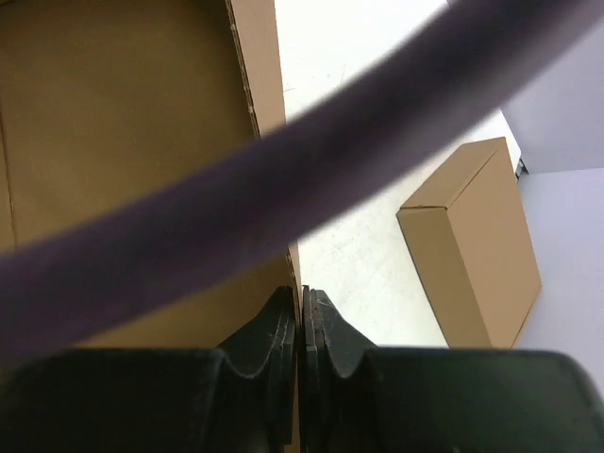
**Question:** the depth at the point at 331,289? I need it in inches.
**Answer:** 15.1 in

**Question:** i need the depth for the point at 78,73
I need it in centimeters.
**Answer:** 18.6 cm

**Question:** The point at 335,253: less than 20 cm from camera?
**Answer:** no

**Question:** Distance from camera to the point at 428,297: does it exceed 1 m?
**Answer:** no

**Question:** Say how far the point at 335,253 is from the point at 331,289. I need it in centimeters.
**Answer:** 3.7 cm

